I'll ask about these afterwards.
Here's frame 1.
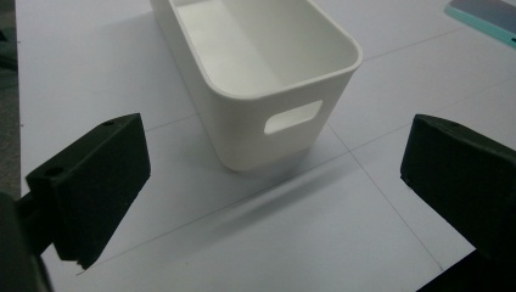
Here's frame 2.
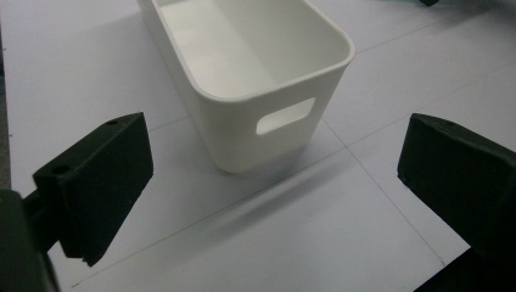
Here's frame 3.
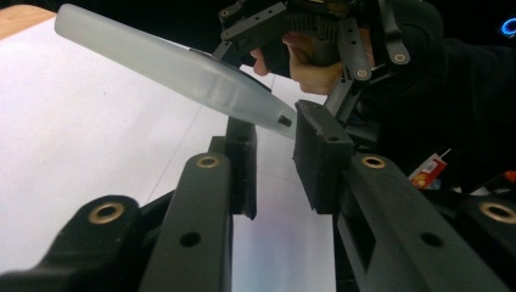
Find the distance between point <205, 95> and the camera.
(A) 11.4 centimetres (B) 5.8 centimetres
A
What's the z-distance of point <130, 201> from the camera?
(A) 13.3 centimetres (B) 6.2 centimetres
B
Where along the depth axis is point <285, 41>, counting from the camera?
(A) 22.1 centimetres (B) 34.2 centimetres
A
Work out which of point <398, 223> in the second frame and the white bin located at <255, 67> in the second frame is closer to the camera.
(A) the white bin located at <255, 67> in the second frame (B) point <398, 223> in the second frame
B
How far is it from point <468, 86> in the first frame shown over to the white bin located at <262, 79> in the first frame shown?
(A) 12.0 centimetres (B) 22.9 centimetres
B
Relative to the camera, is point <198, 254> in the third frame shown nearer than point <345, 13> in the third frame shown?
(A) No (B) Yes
B
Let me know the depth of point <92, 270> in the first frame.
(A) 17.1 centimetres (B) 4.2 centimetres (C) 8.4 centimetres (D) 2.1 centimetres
A
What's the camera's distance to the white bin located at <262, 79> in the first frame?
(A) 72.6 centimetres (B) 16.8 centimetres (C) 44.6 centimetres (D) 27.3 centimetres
D
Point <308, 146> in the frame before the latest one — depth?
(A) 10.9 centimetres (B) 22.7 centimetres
B
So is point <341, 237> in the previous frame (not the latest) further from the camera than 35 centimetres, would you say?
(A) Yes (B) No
B
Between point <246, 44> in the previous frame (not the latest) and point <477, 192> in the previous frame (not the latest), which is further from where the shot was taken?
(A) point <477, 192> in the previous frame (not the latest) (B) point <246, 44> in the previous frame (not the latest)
B
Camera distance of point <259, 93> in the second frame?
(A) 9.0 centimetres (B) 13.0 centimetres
B
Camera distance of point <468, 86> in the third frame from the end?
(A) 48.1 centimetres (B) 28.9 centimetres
B
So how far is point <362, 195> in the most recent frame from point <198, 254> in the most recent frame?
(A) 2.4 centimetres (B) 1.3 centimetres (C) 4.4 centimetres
C
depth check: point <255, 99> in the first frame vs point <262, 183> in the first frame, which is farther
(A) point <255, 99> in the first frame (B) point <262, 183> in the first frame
B
